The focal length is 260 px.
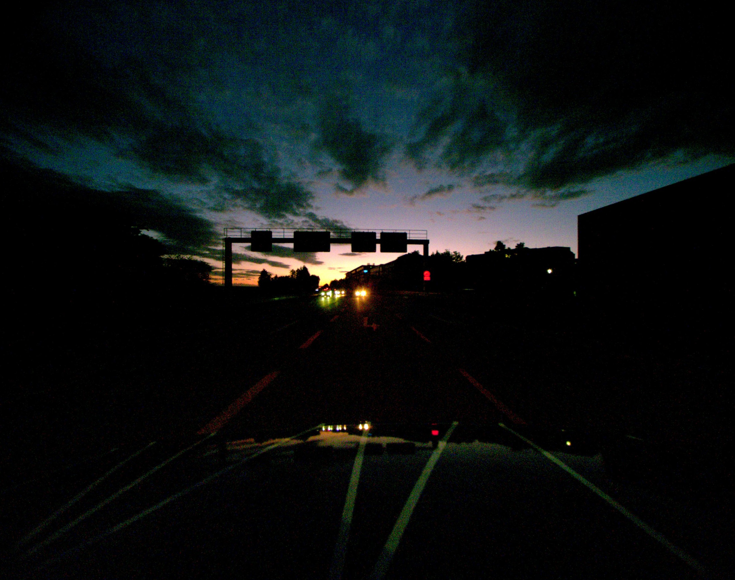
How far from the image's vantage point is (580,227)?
5010 centimetres

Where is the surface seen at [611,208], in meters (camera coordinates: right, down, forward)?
(41.54, -14.54, 44.27)

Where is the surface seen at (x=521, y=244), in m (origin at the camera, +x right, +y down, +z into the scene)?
(27.00, -8.58, 45.85)

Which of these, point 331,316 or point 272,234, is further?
point 272,234

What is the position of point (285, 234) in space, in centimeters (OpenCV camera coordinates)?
(-896, -625, 2759)

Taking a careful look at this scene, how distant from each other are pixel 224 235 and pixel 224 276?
170 inches

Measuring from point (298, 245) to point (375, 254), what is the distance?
339 inches

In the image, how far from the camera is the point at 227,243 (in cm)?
2730

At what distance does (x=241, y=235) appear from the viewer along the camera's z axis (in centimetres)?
2718

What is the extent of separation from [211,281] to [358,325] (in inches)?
877

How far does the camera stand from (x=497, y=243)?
61.3 meters

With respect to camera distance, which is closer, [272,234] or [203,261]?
[203,261]

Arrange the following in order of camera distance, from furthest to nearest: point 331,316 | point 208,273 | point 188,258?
1. point 208,273
2. point 188,258
3. point 331,316

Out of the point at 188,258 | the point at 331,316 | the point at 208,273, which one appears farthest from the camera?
the point at 208,273

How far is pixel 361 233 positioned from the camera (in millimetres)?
27898

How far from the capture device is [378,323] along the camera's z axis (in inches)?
494

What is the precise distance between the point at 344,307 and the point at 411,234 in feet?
37.2

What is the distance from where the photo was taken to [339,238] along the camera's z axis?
27.8 metres

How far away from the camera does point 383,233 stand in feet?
92.8

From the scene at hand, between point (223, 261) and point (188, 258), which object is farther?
point (223, 261)

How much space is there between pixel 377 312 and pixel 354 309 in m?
3.51

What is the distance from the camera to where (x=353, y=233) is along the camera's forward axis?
1096 inches

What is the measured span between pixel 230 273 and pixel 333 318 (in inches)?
711
